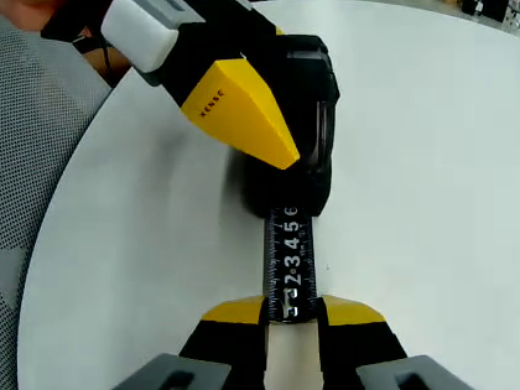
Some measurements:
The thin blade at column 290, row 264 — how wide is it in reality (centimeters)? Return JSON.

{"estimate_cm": 2.3}

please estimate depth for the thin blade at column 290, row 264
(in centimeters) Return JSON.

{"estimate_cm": 12.0}

